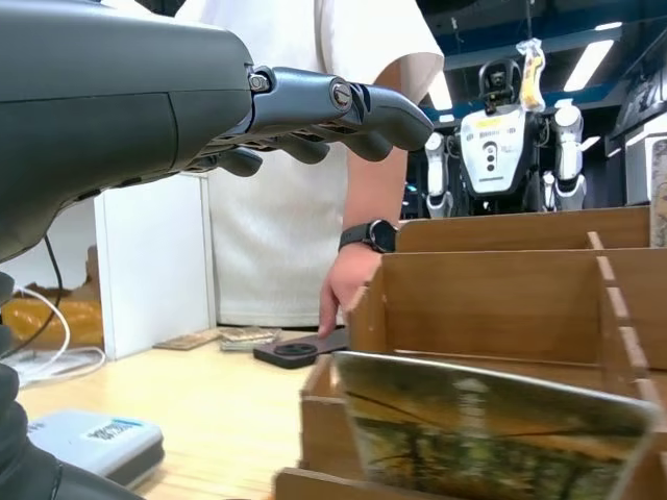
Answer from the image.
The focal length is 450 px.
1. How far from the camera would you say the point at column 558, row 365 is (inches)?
7.8 in.
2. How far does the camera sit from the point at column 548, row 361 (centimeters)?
20.0 cm.
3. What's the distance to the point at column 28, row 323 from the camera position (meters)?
0.582 m.
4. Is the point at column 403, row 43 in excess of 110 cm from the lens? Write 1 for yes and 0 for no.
0
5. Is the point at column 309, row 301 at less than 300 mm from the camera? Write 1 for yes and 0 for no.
0
